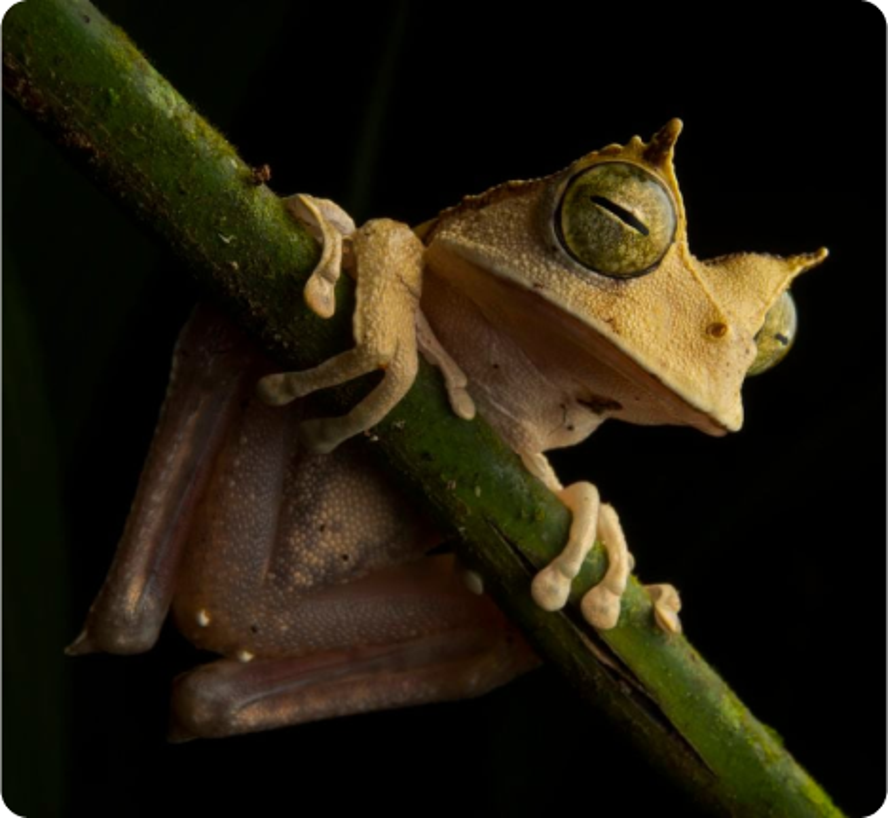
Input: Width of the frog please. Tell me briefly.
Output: About 32 mm, judging by the image.
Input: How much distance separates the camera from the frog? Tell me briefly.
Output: Close to 98 mm.
